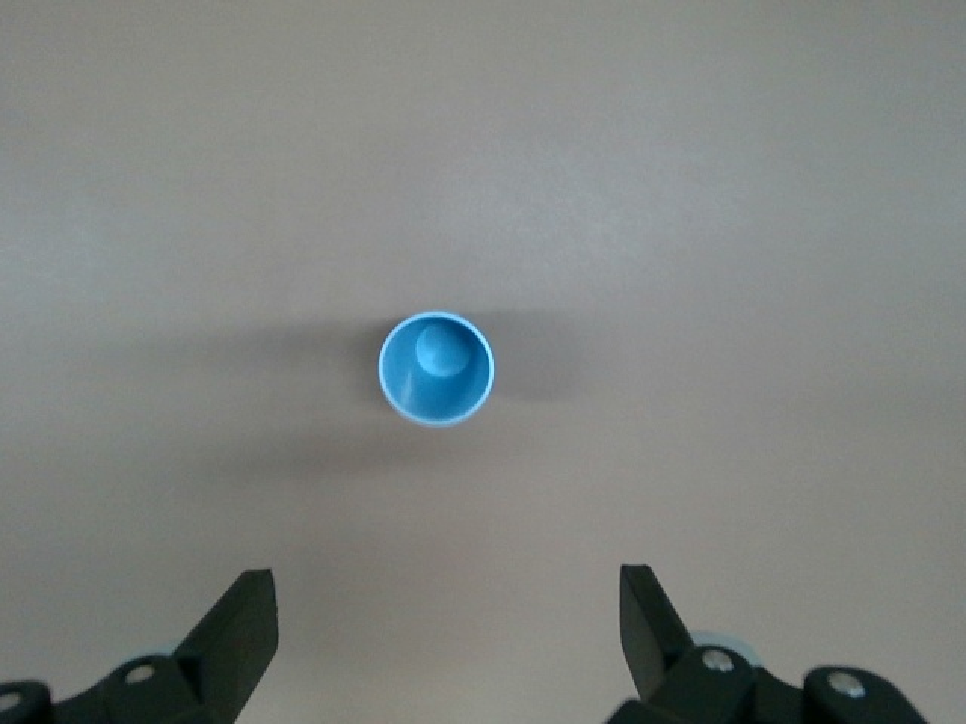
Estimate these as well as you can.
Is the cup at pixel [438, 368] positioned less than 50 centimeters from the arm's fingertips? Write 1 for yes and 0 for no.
1
